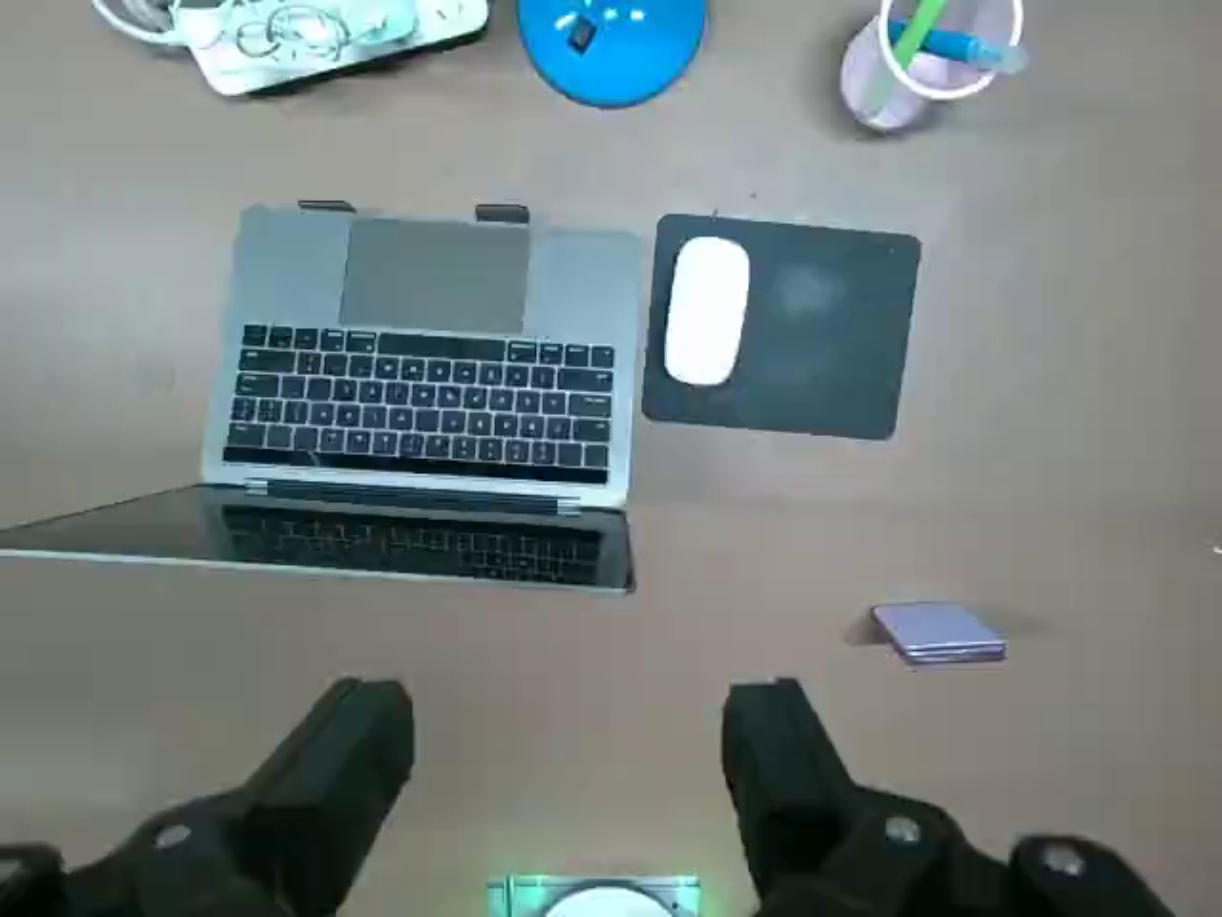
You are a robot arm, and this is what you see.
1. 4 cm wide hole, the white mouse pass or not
No
